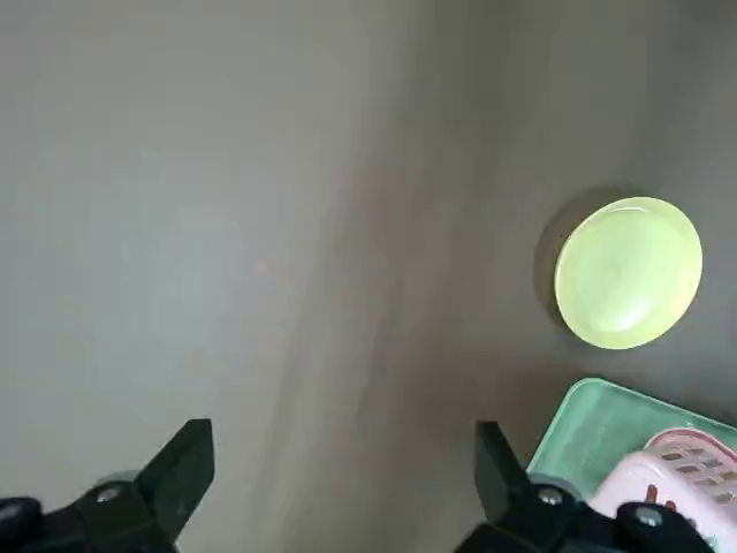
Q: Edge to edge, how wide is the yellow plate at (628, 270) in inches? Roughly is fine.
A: 7 inches.
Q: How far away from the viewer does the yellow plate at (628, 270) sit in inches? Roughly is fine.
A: 21 inches.
